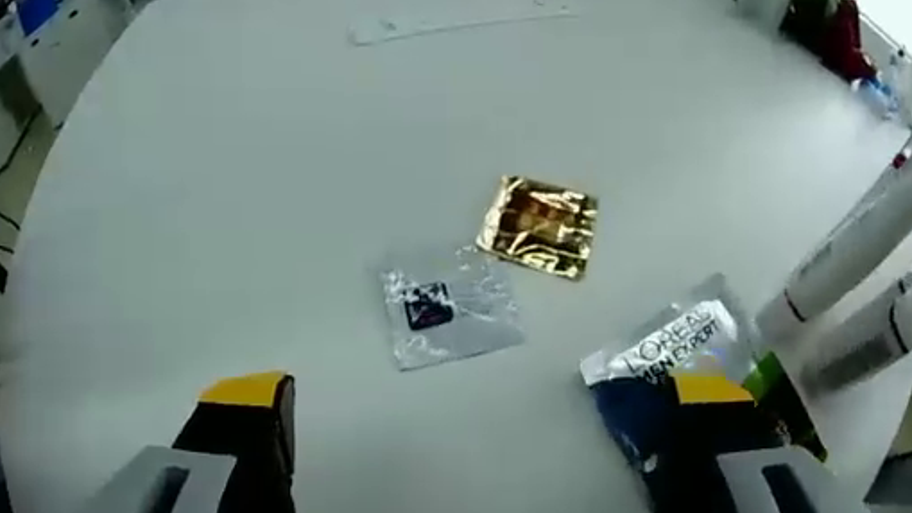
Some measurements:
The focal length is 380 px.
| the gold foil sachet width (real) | 6.4 cm |
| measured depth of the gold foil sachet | 22.1 cm |
